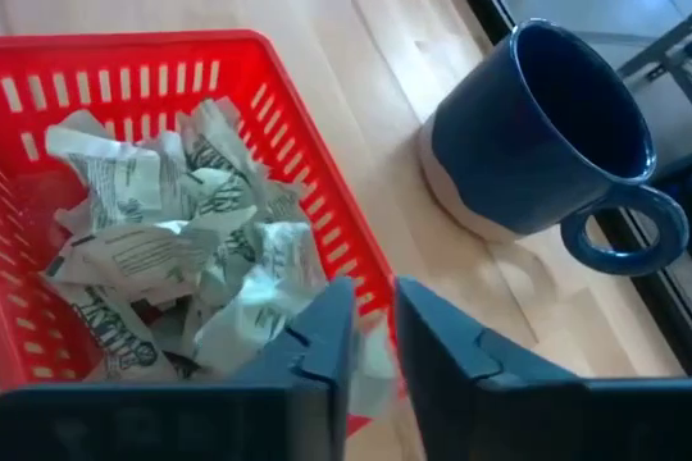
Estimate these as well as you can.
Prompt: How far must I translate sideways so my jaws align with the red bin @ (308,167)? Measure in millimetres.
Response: Left: 25 millimetres.

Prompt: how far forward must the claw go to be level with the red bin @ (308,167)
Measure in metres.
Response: 0.070 metres.

